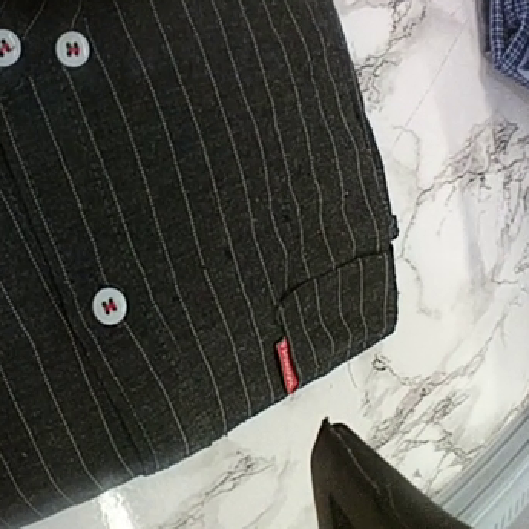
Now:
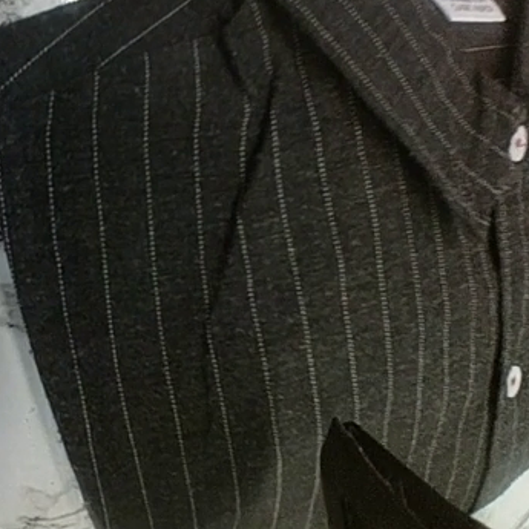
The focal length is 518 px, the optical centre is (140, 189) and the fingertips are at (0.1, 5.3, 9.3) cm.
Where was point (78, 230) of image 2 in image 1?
out of view
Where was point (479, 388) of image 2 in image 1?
[38, 316]
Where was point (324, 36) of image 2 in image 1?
out of view
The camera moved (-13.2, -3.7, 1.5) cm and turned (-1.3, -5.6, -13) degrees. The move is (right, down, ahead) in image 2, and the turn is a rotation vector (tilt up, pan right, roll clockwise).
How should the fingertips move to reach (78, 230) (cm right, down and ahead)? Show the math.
In image 1: out of view, so can't triangulate
Estimated depth ≈ 11.0 cm
Right of the camera = (x - centre x) × depth / focal length = (78 - 140) × 11.0 / 518 = -1.3 cm
Down from the camera = (y - centre y) × depth / focal length = (230 - 189) × 11.0 / 518 = 0.9 cm
From the fingertips = (right, down, depth) - fingertips = (-1.3, 0.9, 11.0) - (0.1, 5.3, 9.3) = (-1.4, -4.4, 1.7) cm
If I closed now, would that point be between the fingertips? no
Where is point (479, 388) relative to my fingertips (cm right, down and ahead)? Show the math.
In image 1: (38, 316)
Lens distortion: too large to triangulate
Estimated depth ≈ 13.4 cm
Right of the camera ≈ 10.9 cm
Down from the camera ≈ 6.4 cm
From the fingertips = (right, down, depth) - fingertips = (10.9, 6.4, 13.4) - (0.1, 5.3, 9.3) = (10.8, 1.1, 4.1) cm
If I closed now, would that point be between the fingertips? no
